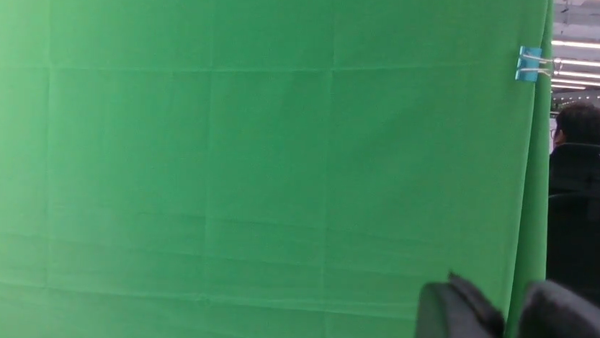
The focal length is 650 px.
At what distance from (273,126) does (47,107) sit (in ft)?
0.891

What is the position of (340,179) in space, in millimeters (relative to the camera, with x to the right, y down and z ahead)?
(42, 11, 689)

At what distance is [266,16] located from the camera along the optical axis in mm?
689

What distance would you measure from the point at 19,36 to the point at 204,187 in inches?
11.25

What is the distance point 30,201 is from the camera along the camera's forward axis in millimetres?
758

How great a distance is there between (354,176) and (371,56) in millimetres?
125

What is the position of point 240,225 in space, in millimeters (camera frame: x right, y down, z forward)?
(-64, 61, 711)

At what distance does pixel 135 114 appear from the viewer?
72.5 centimetres

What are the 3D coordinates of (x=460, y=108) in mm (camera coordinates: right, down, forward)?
(159, -61, 666)

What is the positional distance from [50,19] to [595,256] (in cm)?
190.9

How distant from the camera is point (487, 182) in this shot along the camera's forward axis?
66.6cm

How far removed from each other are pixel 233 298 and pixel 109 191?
0.188 m

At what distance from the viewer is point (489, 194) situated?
66.6 cm

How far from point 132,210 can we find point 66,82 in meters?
0.168

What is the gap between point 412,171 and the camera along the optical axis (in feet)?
2.220

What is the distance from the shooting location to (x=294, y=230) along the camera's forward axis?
700mm

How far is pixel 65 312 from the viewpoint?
75.9 cm

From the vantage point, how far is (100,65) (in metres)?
0.728
